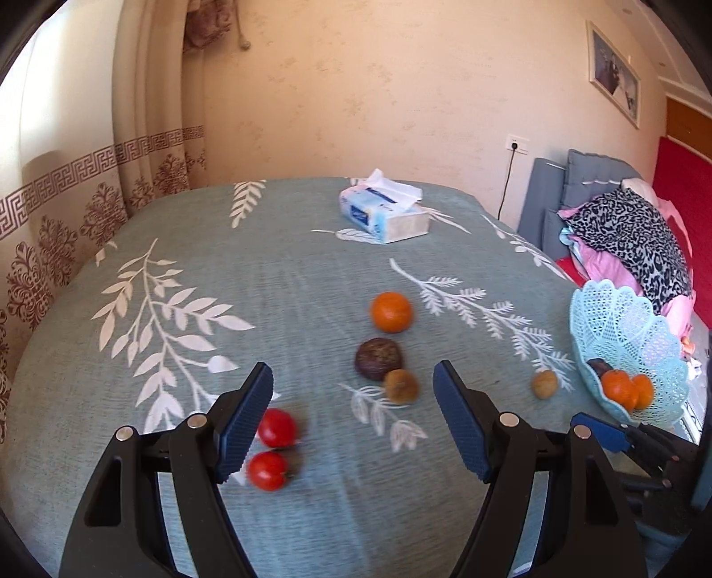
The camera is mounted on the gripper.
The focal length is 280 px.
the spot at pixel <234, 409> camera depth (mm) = 77
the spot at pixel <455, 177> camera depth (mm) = 1244
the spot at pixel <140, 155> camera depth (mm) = 435
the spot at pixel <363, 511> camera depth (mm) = 129
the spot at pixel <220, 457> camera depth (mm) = 60
